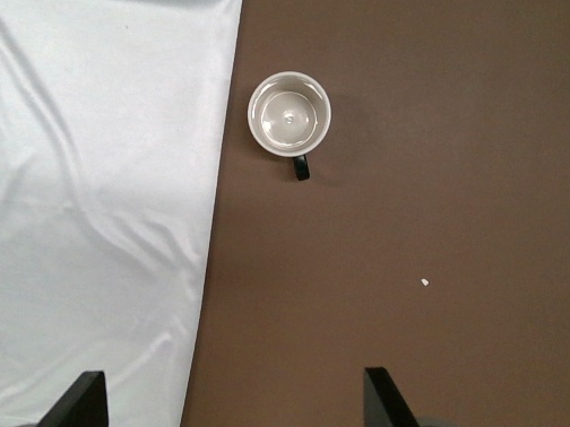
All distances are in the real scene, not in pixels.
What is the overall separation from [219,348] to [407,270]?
28.7cm

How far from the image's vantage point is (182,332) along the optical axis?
0.622 m

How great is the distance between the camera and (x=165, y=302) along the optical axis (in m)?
0.617

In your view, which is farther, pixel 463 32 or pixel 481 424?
pixel 481 424

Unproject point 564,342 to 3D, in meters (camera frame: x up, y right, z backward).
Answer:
(-0.178, 0.384, -0.613)

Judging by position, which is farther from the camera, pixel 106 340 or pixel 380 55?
pixel 106 340

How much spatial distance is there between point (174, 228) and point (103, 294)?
0.477 feet

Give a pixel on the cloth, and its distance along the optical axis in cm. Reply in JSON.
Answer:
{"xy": [48, 192], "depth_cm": 59.6}

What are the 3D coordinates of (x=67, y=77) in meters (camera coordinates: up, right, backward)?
(0.184, -0.294, -0.574)

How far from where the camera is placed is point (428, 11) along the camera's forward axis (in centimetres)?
55.8

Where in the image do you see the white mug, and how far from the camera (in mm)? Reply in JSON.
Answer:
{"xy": [288, 114], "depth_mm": 577}

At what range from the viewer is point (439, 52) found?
22.21 inches

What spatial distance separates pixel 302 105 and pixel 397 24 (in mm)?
156

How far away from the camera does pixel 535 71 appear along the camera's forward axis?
56.5 cm

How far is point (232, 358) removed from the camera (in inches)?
24.72

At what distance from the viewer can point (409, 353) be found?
0.620 metres

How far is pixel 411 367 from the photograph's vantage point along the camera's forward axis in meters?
0.623

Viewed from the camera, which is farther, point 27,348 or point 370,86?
point 27,348

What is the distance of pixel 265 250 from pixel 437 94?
30.4cm
